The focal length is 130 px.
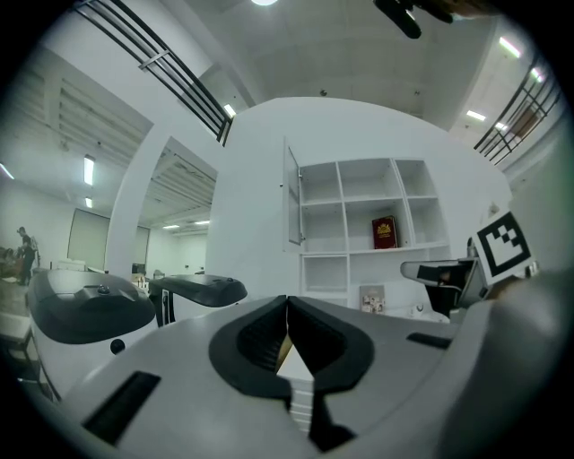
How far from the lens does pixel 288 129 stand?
1.444 metres

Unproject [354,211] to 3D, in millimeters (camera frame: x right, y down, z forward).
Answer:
(519, -140, 968)

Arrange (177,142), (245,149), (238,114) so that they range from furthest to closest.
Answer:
(238,114) > (245,149) > (177,142)

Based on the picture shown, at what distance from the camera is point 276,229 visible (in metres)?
1.195

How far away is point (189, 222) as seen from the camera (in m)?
4.453

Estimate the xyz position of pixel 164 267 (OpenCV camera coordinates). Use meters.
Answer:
(-5.493, 1.726, 4.756)

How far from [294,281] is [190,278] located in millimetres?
783

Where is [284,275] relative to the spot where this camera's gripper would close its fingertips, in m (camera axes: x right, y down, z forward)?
(-0.025, 0.329, 0.971)

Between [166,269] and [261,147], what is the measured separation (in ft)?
22.114

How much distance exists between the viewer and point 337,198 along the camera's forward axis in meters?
1.065

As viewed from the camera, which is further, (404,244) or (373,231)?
(373,231)

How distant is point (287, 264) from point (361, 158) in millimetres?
996

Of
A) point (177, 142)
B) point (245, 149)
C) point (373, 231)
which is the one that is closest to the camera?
point (373, 231)

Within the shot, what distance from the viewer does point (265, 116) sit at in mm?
1688

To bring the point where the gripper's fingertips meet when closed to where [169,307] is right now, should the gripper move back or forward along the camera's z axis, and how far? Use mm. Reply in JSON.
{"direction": "forward", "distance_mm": 472}

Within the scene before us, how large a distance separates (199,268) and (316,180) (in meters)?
5.824

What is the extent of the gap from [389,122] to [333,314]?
1.923 meters

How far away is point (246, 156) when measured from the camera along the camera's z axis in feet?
5.170

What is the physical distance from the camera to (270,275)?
3.689 feet

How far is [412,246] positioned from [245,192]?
1534 mm

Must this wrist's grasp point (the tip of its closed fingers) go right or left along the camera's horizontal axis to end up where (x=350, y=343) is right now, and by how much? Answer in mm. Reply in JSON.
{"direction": "right", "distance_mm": 20}

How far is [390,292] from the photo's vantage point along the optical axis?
0.811 meters

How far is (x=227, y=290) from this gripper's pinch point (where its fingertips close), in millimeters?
814

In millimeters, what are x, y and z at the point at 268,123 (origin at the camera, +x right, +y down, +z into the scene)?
(-255, -1494, 1611)

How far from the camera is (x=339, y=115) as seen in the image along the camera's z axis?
126.1cm

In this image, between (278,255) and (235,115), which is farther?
(235,115)

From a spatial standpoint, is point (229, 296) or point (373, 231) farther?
point (373, 231)
